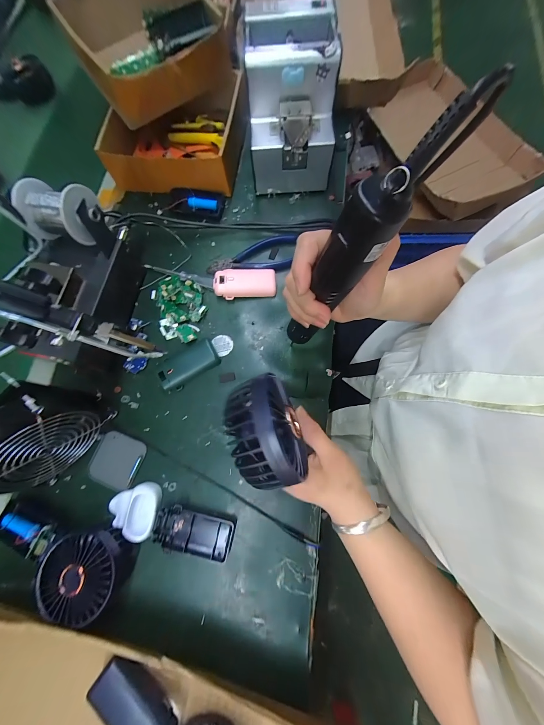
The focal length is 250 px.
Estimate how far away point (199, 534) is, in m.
0.303
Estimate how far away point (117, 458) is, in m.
0.340
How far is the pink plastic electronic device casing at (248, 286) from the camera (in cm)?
39.4
